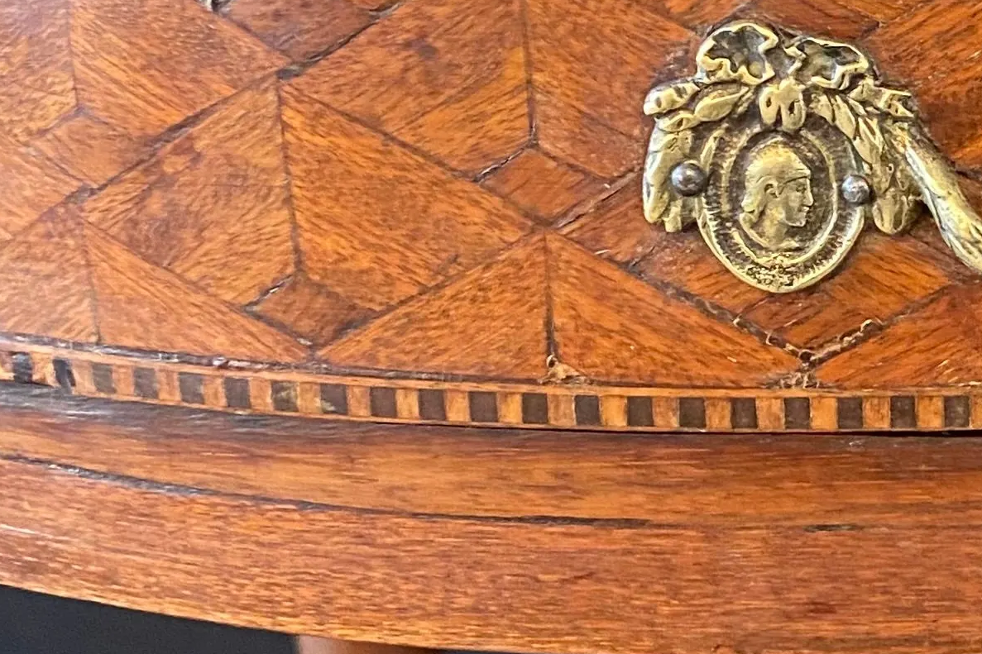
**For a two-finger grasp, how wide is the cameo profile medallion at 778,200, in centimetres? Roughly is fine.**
2 centimetres.

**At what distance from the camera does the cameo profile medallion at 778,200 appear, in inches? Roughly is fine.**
19 inches.

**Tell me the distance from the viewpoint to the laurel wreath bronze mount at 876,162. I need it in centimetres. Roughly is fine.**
49 centimetres.

